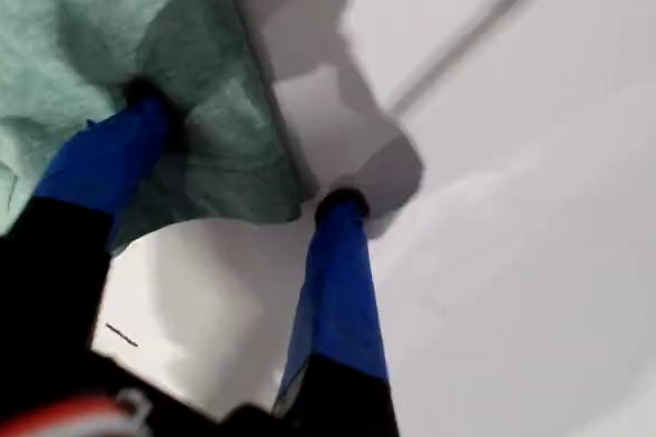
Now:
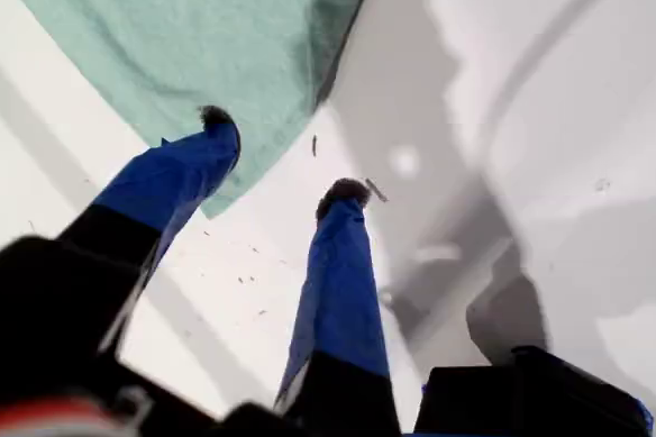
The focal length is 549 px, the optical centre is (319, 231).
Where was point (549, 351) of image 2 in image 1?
hidden
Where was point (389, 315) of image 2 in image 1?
hidden
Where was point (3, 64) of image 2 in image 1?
out of view
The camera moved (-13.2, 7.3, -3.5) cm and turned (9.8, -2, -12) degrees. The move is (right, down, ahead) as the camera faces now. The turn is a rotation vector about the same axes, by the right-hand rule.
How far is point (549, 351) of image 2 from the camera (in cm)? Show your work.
Same point in image 1: hidden, so can't triangulate
Depth ≈ 27.8 cm
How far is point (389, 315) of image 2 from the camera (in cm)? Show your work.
Same point in image 1: hidden, so can't triangulate
Depth ≈ 30.4 cm
